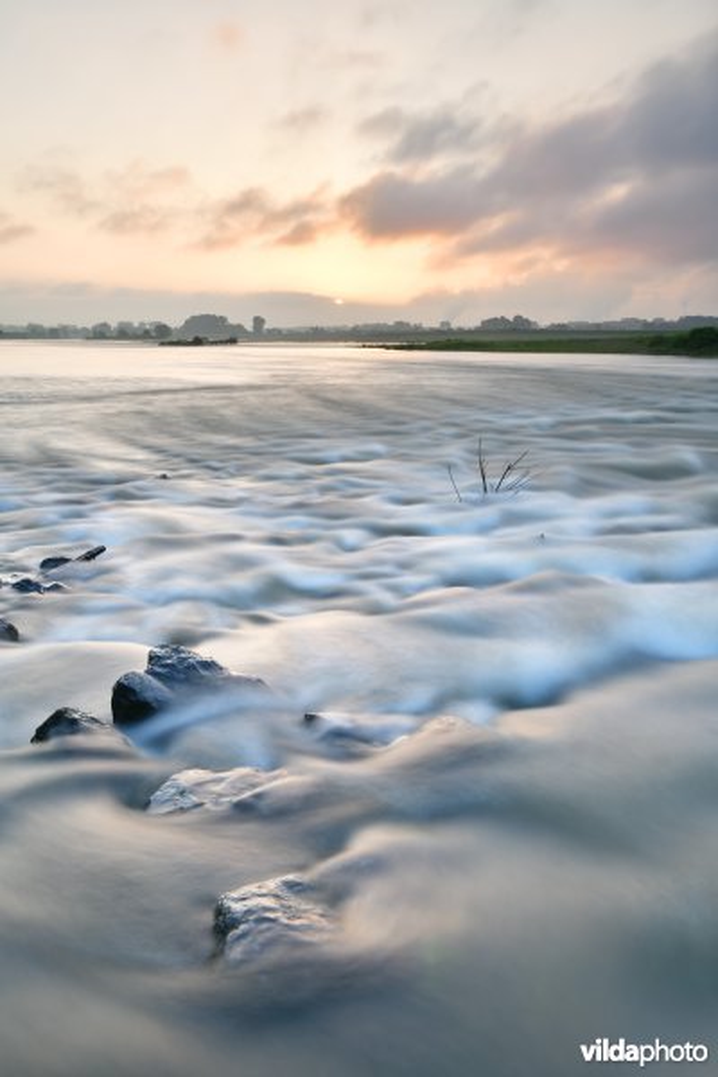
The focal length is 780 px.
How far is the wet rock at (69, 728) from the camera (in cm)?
248.6
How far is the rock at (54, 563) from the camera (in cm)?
476.2
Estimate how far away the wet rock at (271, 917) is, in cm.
160.4
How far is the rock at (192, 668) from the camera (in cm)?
283.6
